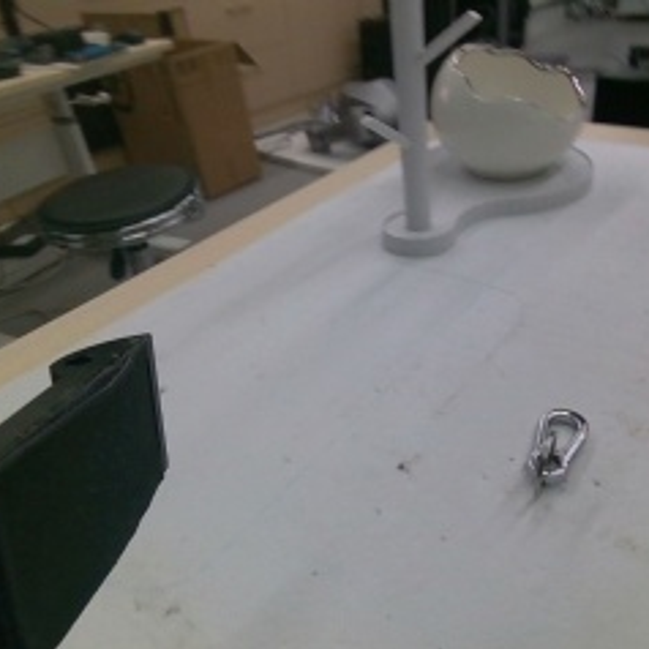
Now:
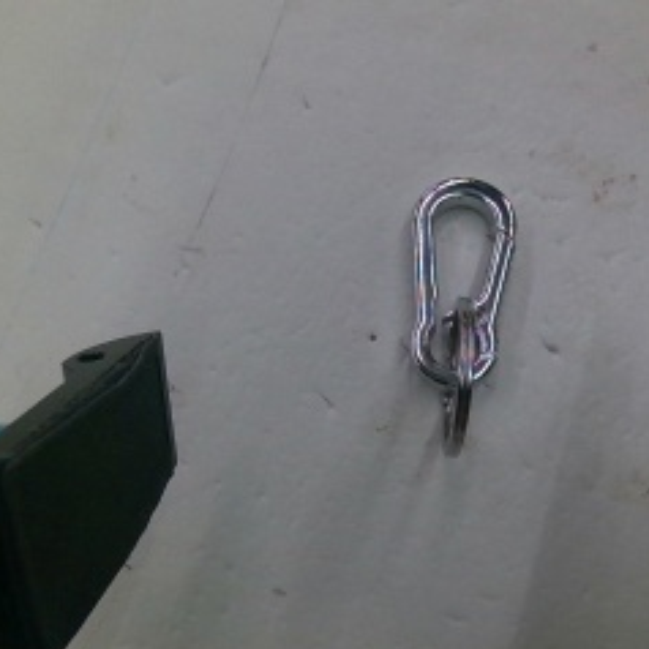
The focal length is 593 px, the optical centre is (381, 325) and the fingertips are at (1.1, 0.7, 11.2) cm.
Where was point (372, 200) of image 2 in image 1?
[523, 410]
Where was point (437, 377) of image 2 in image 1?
[538, 476]
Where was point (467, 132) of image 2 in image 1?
[573, 398]
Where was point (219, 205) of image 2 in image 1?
[456, 399]
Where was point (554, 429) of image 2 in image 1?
[591, 512]
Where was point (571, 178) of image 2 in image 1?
[620, 424]
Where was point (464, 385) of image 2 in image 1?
[548, 476]
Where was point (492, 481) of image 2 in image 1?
[554, 523]
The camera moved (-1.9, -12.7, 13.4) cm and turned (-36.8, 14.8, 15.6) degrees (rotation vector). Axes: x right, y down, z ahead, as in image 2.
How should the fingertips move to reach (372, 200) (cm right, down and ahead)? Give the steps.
In image 1: (523, 410)
Lens distortion: small
With the camera's turn undone = (523, 410) rotated by (36.8, -14.8, -15.6) degrees = (334, -19)
Parallax in y = -19 − 200 = -219 px
Pixels from centre = -19 − 325 = -344 px
Depth = (focal length × move down − pixels from centre × move ahead) / parallax = (593 × (-12.7) − (-344) × 13.4) / (-219) = (-7531.1 − (-4609.6)) / (-219) = -2921.5 / (-219) = 13.3 cm
Right of the camera = (x − centre x) × depth / focal length = (372 − 381) × 13.3 / 593 = -0.2 cm
Down from the camera = (y − centre y) × depth / focal length = (200 − 325) × 13.3 / 593 = -2.8 cm
From the fingertips = (right, down, depth) − fingertips = (-0.2, -2.8, 13.3) − (1.1, 0.7, 11.2) = (-1.3, -3.5, 2.1) cm
Is that point where the fingertips would close? no
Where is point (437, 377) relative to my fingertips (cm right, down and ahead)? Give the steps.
In image 1: (538, 476)
Lens distortion: small
With the camera's turn undone = (538, 476) rotated by (36.8, -14.8, -15.6) degrees = (363, 54)
Parallax in y = 54 − 377 = -323 px
Pixels from centre = 54 − 325 = -271 px
Depth = (focal length × move down − pixels from centre × move ahead) / parallax = (593 × (-12.7) − (-271) × 13.4) / (-323) = (-7531.1 − (-3631.4)) / (-323) = -3899.7 / (-323) = 12.1 cm
Right of the camera = (x − centre x) × depth / focal length = (437 − 381) × 12.1 / 593 = 1.1 cm
Down from the camera = (y − centre y) × depth / focal length = (377 − 325) × 12.1 / 593 = 1.1 cm
From the fingertips = (right, down, depth) − fingertips = (1.1, 1.1, 12.1) − (1.1, 0.7, 11.2) = (0.0, 0.4, 0.9) cm
Is that point where the fingertips would close? maybe
